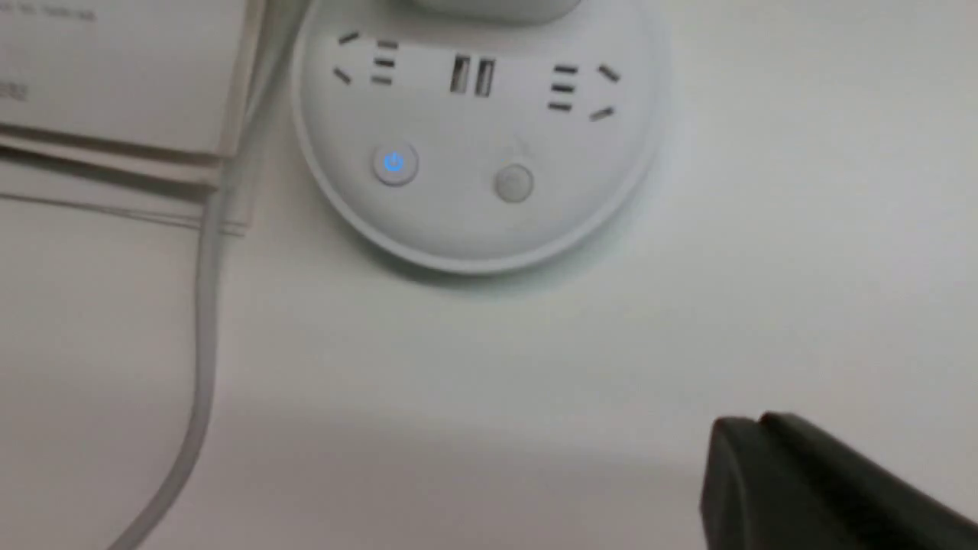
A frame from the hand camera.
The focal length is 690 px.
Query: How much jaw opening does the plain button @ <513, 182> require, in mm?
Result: Around 13 millimetres across.
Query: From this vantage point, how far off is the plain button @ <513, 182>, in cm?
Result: 23.6 centimetres.
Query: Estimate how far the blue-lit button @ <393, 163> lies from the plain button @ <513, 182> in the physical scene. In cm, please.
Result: About 4.2 centimetres apart.
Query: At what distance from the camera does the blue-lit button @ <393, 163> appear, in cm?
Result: The camera is 24.0 centimetres from the blue-lit button @ <393, 163>.
